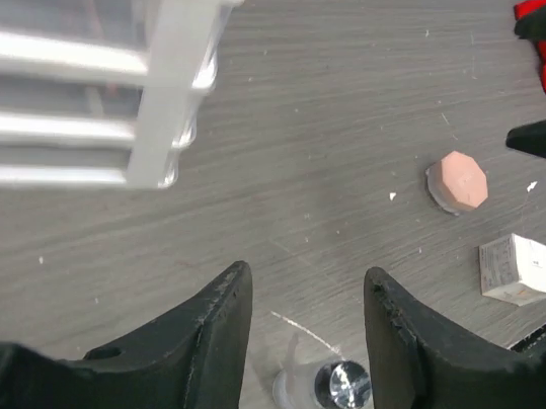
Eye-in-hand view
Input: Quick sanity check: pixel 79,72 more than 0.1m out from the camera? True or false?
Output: true
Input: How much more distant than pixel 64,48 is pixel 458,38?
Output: 0.390m more distance.
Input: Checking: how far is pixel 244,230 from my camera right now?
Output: Depth: 0.372m.
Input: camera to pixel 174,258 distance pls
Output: I'd say 0.342m.
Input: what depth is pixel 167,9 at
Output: The camera is 0.191m from pixel 167,9.
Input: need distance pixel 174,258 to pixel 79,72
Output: My estimate is 0.161m.
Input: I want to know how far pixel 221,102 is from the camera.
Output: It's about 0.414m away.
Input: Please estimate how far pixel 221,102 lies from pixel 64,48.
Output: ~0.209m
